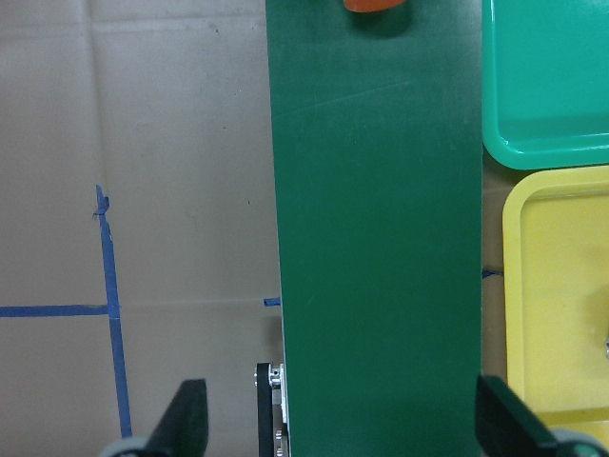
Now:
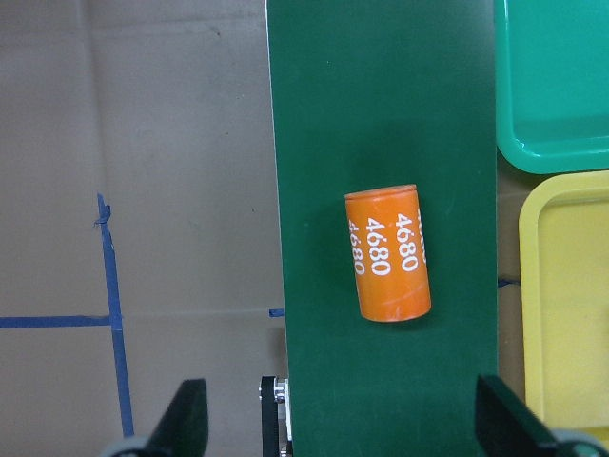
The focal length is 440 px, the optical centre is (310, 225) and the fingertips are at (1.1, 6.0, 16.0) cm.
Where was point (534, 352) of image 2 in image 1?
[516, 340]
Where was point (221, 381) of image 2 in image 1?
[217, 369]
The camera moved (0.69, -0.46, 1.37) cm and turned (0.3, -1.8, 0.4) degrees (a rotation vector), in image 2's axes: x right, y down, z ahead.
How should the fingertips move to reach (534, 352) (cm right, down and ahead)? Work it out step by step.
In image 1: (516, 340)
Lens distortion: small
Corrected for the turn = (516, 340) rotated by (-0.3, 1.8, -0.4) degrees = (534, 343)
Shift in y = 343 - 352 = -9 px, too small to triangulate
Depth: about 35.3 cm
Right of the camera = (x - centre x) * depth / focal length = (534 - 310) * 35.3 / 440 = 18.0 cm
Down from the camera = (y - centre y) * depth / focal length = (352 - 225) * 35.3 / 440 = 10.2 cm
From the fingertips = (right, down, depth) - fingertips = (18.0, 10.2, 35.3) - (1.1, 6.0, 16.0) = (16.9, 4.2, 19.3) cm
Between the fingers? no
